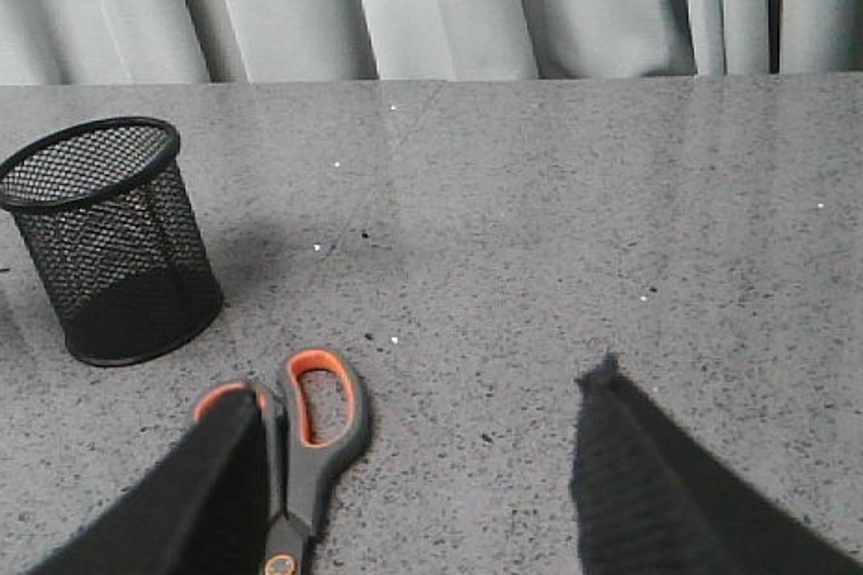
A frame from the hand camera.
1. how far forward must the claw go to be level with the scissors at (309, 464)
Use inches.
8.0 inches
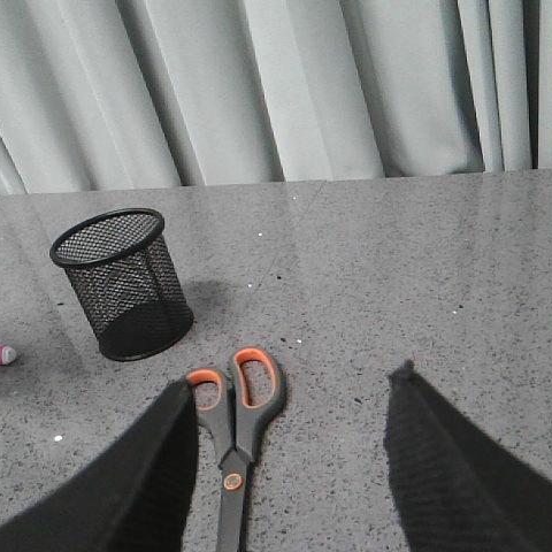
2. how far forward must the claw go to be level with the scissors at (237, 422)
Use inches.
8.2 inches
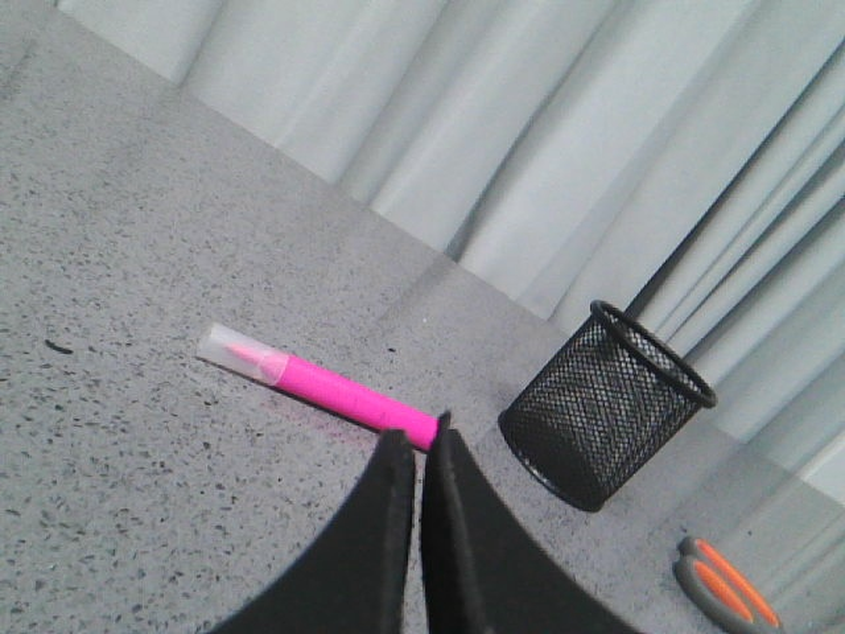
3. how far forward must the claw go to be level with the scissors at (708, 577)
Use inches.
8.0 inches
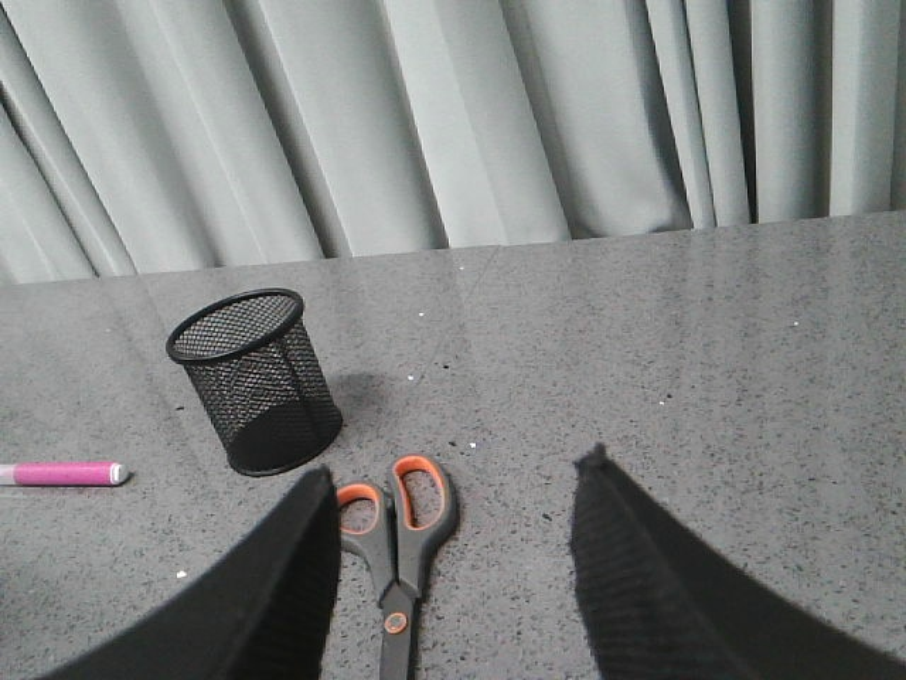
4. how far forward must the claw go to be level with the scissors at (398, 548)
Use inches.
8.0 inches
